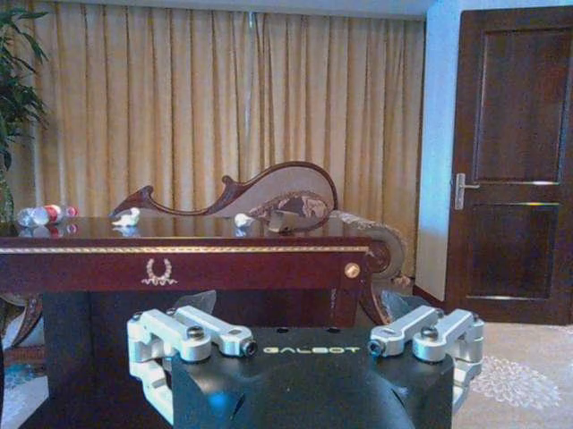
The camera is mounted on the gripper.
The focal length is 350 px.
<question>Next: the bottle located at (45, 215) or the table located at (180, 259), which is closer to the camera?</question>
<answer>The table.</answer>
